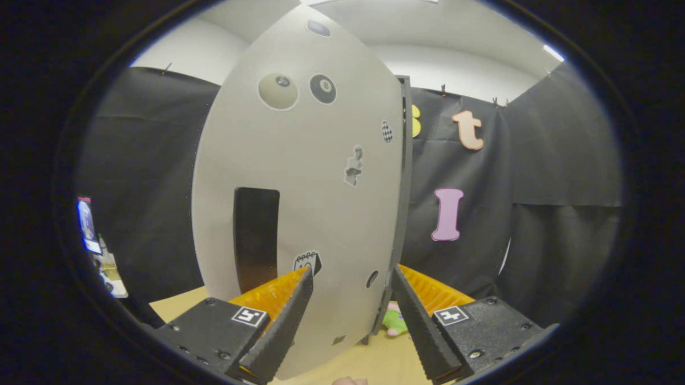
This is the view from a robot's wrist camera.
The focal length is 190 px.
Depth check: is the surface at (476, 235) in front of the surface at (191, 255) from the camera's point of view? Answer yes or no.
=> No.
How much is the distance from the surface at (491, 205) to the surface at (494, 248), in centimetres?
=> Around 27.6 cm.
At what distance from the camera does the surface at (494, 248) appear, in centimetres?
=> Around 70.2 cm.
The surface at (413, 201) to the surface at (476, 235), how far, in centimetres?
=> Around 40.2 cm.
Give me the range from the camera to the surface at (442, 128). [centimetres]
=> Around 79.3 cm.
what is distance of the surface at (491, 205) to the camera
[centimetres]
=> Around 72.6 cm.
